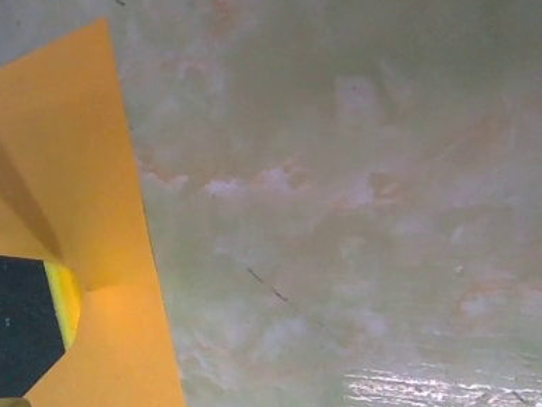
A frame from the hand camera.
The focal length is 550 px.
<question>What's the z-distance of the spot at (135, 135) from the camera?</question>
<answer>212 mm</answer>
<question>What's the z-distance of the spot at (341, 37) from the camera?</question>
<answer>155 mm</answer>
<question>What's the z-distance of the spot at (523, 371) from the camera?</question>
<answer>140 mm</answer>
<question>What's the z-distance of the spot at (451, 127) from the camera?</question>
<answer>141 mm</answer>
